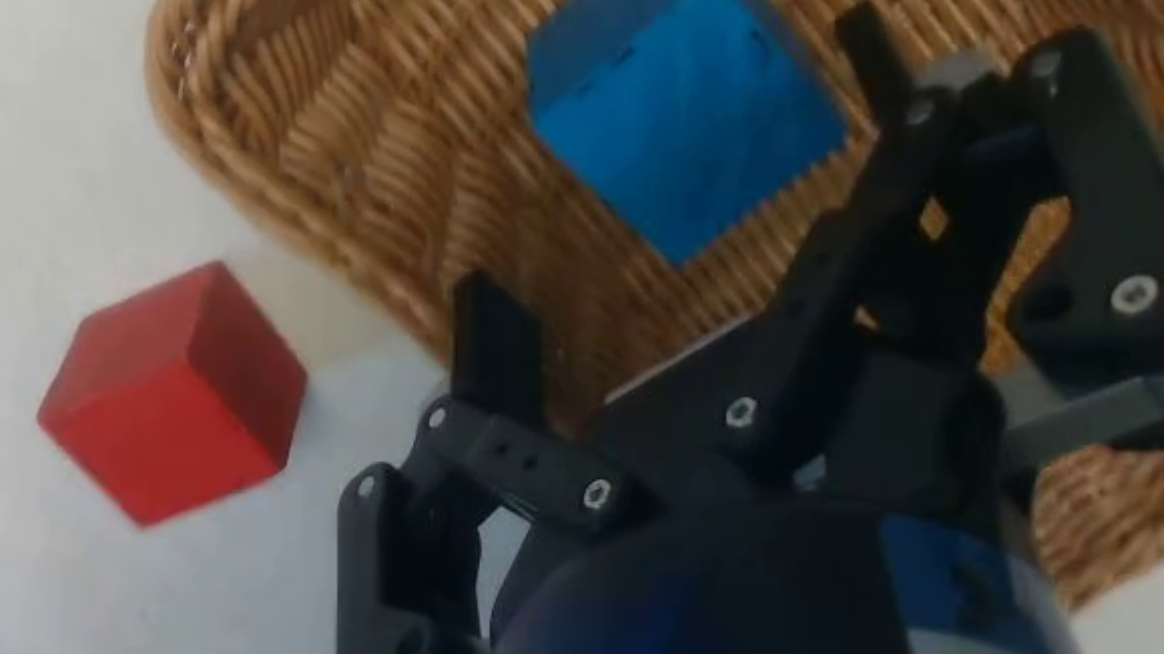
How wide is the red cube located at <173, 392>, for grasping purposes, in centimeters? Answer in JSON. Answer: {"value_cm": 6.6}
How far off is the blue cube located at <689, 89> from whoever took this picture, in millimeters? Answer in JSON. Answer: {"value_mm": 252}
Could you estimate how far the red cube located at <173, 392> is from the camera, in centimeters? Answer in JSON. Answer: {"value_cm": 32.5}
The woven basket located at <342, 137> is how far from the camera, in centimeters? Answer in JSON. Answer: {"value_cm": 29.3}
